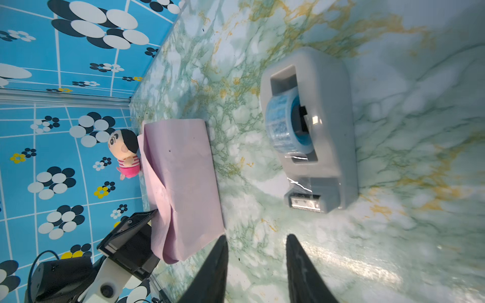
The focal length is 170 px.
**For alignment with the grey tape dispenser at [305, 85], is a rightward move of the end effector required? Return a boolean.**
True

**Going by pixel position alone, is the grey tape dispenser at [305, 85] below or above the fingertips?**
Above

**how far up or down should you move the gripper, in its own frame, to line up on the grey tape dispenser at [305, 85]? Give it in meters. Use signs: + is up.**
0.073

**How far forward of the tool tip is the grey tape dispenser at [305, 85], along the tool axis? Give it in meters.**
0.052

